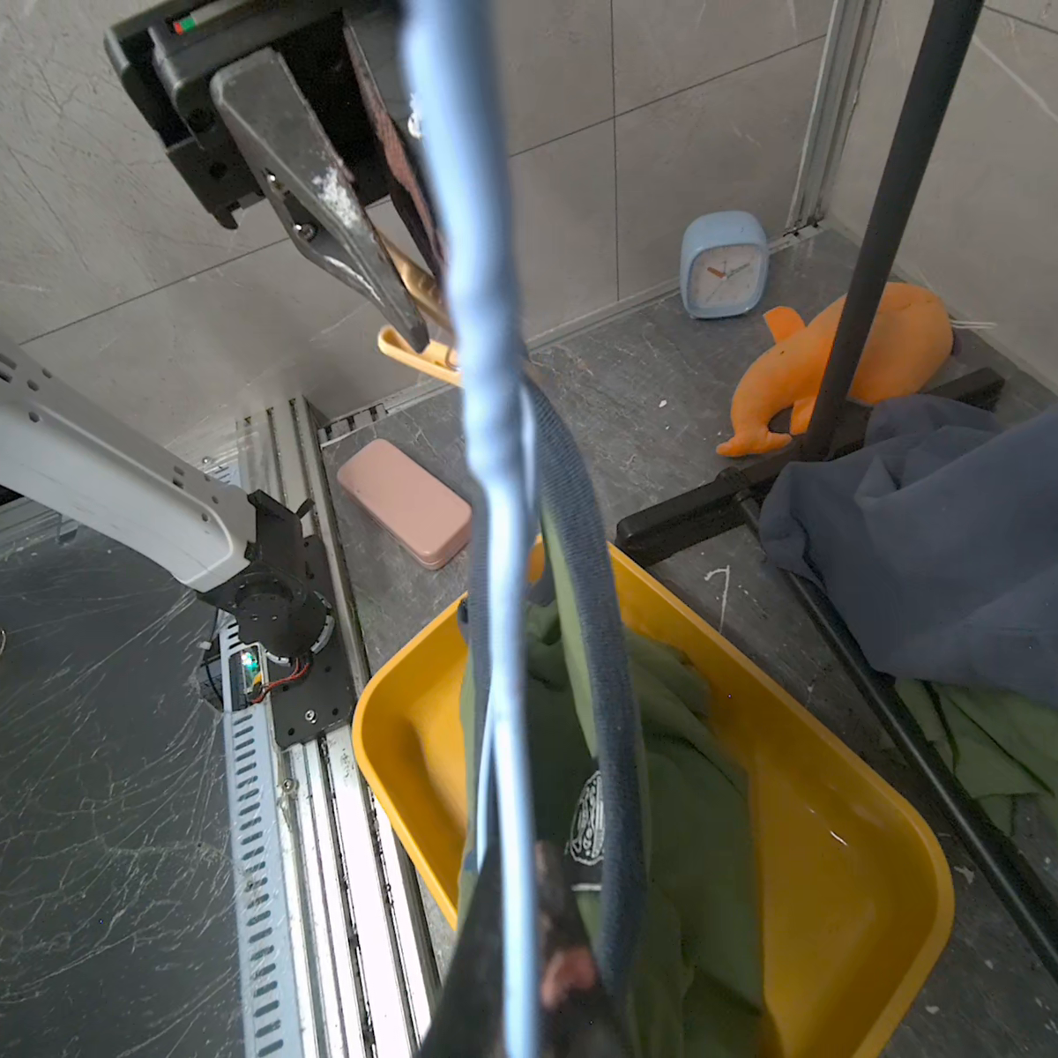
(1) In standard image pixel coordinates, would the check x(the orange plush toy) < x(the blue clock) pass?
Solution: No
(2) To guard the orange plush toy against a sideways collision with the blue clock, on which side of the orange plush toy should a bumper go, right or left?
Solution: Left
